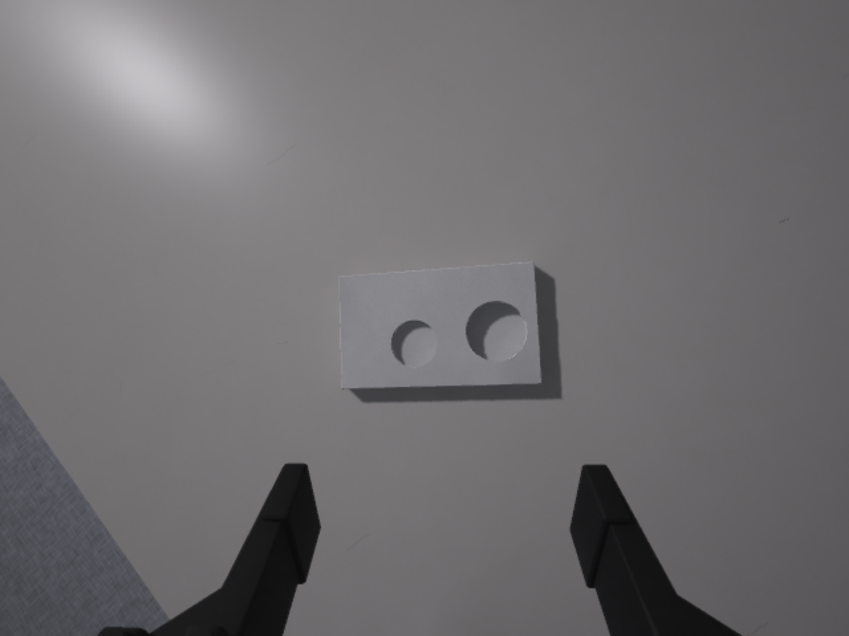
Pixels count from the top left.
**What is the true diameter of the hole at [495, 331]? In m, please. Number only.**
0.028

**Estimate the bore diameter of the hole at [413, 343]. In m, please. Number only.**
0.023

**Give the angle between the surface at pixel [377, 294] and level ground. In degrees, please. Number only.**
0

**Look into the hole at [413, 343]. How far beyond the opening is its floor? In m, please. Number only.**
0.004

